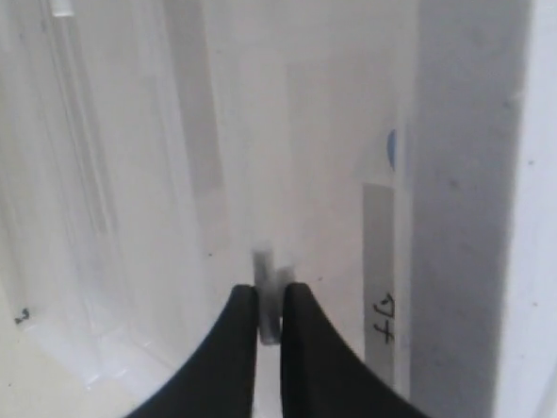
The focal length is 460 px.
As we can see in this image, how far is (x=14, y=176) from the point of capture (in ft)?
0.721

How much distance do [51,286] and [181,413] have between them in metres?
0.200

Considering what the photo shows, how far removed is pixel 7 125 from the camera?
0.210 meters

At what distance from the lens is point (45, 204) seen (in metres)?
0.223

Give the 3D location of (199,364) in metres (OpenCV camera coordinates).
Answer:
(-0.014, 0.027, 0.080)

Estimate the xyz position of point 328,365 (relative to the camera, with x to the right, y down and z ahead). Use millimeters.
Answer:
(9, 27, 81)

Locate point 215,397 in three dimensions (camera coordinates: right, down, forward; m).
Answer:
(-0.009, 0.028, 0.070)

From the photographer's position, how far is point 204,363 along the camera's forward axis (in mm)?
80

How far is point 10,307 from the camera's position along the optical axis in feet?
0.775

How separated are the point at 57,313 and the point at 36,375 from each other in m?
0.041

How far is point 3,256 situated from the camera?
0.752ft

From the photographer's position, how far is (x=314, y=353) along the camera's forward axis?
8.4 centimetres

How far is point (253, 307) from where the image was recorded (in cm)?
10.3

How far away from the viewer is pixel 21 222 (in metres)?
0.228
